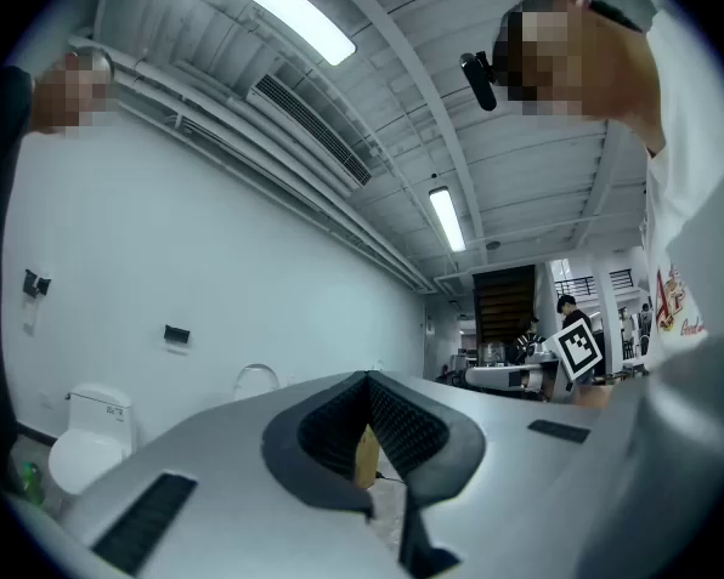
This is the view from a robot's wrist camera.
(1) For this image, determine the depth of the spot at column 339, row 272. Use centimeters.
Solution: 221.9
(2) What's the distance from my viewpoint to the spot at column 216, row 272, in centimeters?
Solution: 118.1
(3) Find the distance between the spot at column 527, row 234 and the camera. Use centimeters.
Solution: 202.3
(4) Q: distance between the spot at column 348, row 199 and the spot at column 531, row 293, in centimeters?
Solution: 361.1
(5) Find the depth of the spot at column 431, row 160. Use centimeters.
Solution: 142.2
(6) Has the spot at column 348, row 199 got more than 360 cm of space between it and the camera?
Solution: No.
